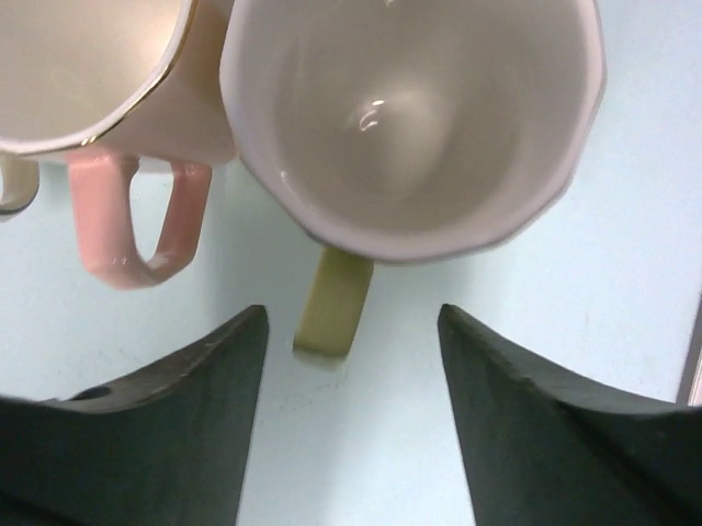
Which way should I jog the tool to line it up with the pink mug at (105, 121), left or right? left
